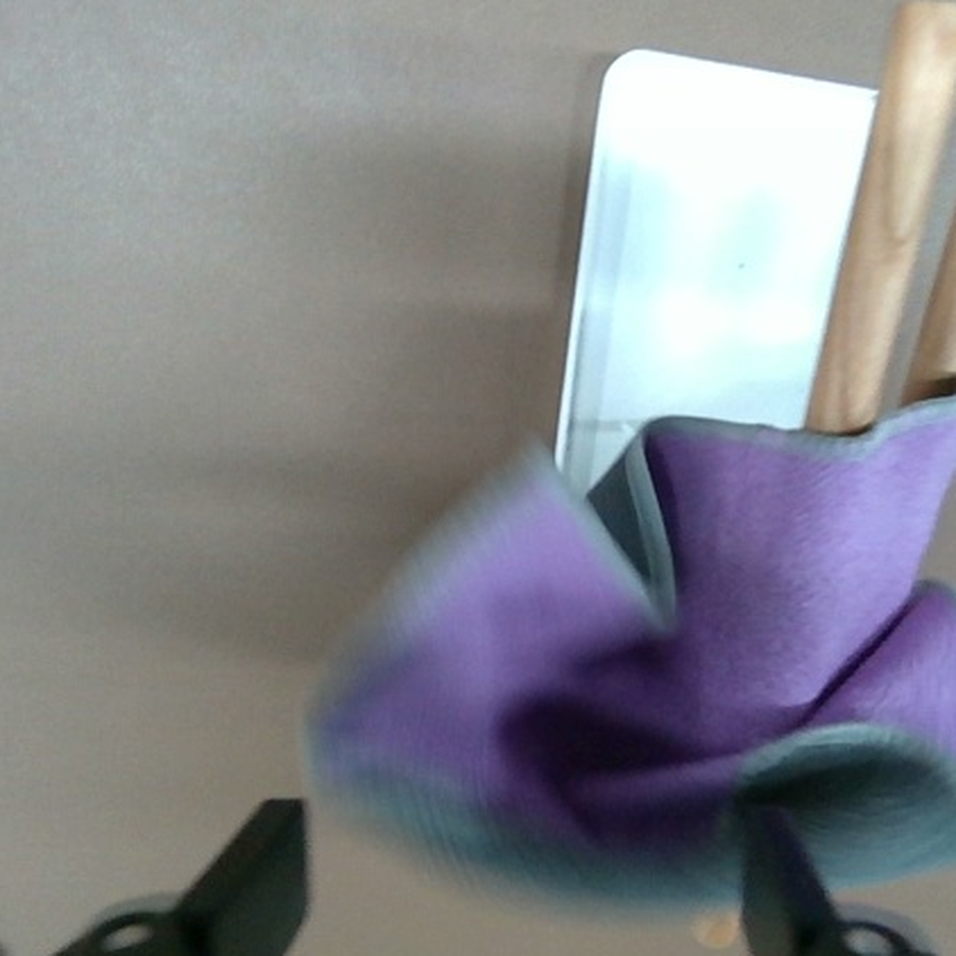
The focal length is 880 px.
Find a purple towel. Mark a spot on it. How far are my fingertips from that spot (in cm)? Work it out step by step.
Where the fingertips would meet: at (527, 867), depth ≈ 16.4 cm
Purple towel: at (587, 673), depth ≈ 20.2 cm
Forward = object depth - fingertip depth = 20.2 - 16.4 = 3.8 cm
Right of the fingertips ≈ 1.2 cm
Down from the fingertips ≈ -3.0 cm
Straight-line distance = sqrt(forward^2 + right^2 + down^2) = sqrt(3.8^2 + 1.2^2 + (-3.0)^2) = 5.0 cm
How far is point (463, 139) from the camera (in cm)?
27.6
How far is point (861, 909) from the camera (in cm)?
44.7
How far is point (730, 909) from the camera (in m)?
0.17
